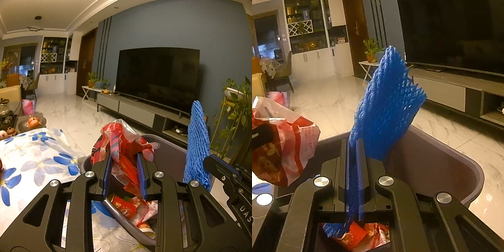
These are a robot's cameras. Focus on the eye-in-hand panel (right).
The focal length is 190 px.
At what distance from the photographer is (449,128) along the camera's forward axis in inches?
57.15

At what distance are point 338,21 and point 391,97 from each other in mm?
4448

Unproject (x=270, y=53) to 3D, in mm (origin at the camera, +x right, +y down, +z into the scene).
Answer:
(-2700, -1794, 3880)

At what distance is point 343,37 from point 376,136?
4.486 metres

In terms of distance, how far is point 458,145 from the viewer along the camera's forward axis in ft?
4.017

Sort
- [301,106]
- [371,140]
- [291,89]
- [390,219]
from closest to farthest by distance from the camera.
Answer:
1. [390,219]
2. [371,140]
3. [301,106]
4. [291,89]

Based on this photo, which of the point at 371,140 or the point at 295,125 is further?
the point at 295,125

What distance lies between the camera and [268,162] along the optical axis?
15.4cm

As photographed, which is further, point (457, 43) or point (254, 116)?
point (457, 43)

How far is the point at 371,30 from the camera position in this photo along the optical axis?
2922 millimetres

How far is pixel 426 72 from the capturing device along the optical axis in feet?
5.763

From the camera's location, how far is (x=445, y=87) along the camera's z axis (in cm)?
138.2

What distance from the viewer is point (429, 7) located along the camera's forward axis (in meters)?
1.460

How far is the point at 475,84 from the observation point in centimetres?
120.6

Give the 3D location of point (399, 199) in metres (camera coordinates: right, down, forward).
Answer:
(0.010, 0.031, 0.074)

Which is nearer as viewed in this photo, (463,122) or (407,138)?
(407,138)

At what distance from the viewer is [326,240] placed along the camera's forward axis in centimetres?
27.5

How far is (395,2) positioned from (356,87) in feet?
5.047

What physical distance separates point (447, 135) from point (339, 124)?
103.5 cm

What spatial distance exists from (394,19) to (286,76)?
2.316 metres

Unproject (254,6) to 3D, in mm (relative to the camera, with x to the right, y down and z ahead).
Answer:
(-3048, -2946, 3169)

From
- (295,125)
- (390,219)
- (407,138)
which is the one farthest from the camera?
(407,138)

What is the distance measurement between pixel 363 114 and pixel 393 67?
1.99 inches
